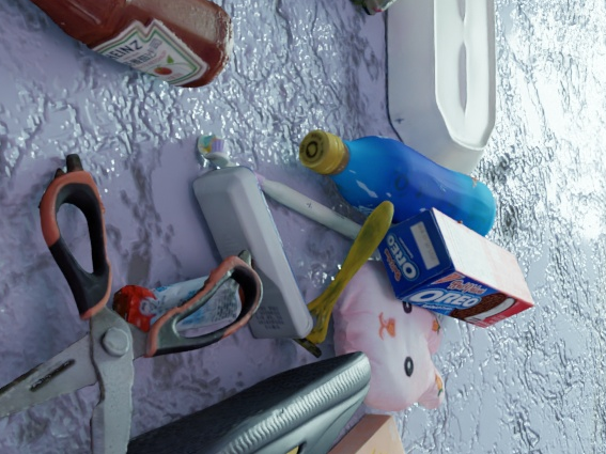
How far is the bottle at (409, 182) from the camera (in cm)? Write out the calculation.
Opposite edges: (299, 145), (495, 218)
Physical size across the line of sight ~ 17.0 cm
Size in the image = sqrt((495 - 299)**2 + (218 - 145)**2) = 209 px
Focal length ~ 980 px
Distance from the camera = focal length * physical size / size in the image = 980 * 17.0 / 209 = 79.7 cm
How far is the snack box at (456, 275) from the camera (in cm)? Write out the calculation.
Opposite edges: (391, 226), (531, 307)
Physical size across the line of sight ~ 13.5 cm
Size in the image = sqrt((531 - 391)**2 + (307 - 226)**2) = 162 px
Distance from the camera = focal length * physical size / size in the image = 980 * 13.5 / 162 = 81.7 cm
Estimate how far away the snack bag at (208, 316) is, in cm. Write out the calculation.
Opposite edges: (112, 303), (252, 264)
Physical size across the line of sight ~ 9.1 cm
Size in the image = sqrt((252 - 112)**2 + (303 - 264)**2) = 145 px
Distance from the camera = focal length * physical size / size in the image = 980 * 9.1 / 145 = 61.5 cm
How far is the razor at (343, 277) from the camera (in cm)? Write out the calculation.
Opposite edges: (384, 201), (304, 348)
Physical size across the line of sight ~ 12.4 cm
Size in the image = sqrt((384 - 304)**2 + (348 - 201)**2) = 167 px
Distance from the camera = focal length * physical size / size in the image = 980 * 12.4 / 167 = 72.8 cm
